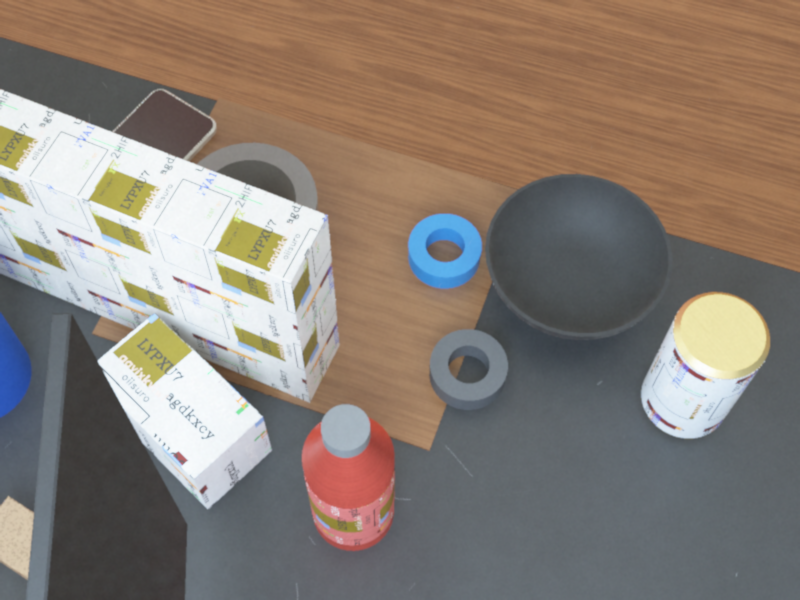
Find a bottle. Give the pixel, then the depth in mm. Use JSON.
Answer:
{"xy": [350, 478], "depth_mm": 724}

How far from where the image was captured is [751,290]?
943 mm

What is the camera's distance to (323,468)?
2.383 feet

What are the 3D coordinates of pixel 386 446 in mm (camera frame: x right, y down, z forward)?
(-9, 94, 743)

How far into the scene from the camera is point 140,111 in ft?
3.30

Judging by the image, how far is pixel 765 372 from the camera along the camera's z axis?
91.0cm

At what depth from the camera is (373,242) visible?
959 millimetres

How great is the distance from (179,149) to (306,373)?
26.1cm

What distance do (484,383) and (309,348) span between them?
143mm

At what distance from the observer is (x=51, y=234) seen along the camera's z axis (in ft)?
2.69

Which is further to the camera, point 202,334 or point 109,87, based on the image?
point 109,87

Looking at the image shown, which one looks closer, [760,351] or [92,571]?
[92,571]

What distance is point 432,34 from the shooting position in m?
2.03

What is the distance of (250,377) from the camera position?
2.955 ft

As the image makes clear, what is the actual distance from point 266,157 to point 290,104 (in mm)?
1044

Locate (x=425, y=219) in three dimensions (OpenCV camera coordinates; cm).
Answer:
(2.1, -6.6, 94.7)

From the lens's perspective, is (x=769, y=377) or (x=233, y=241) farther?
(x=769, y=377)

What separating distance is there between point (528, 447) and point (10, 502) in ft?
1.25
